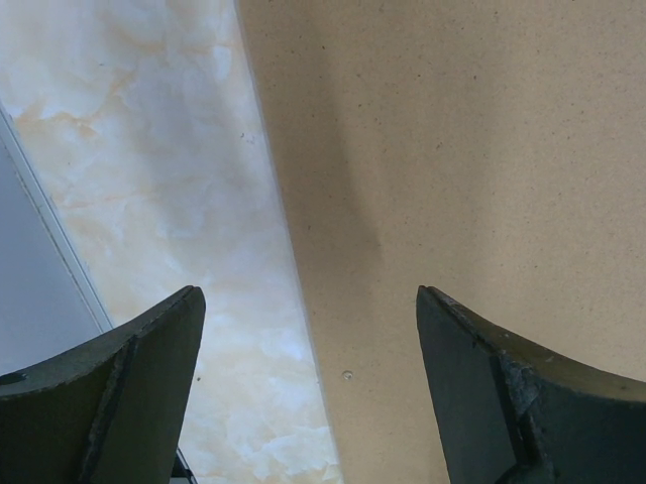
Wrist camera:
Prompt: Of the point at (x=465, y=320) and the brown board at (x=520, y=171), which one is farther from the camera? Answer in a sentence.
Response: Seen from the camera, of the brown board at (x=520, y=171) and the point at (x=465, y=320) the further one is the brown board at (x=520, y=171).

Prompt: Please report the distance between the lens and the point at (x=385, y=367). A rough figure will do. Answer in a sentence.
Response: Relative to the camera, the point at (x=385, y=367) sits at a depth of 209 mm.

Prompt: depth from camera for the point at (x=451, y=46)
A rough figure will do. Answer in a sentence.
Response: Seen from the camera, the point at (x=451, y=46) lies at a depth of 146 mm.

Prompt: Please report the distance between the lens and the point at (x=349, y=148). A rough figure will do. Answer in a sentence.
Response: The camera is separated from the point at (x=349, y=148) by 166 mm.

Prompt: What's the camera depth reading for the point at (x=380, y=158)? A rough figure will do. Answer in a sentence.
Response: The distance between the lens and the point at (x=380, y=158) is 166 mm.

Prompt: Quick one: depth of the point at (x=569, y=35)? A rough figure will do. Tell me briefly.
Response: The depth at the point at (x=569, y=35) is 140 mm.

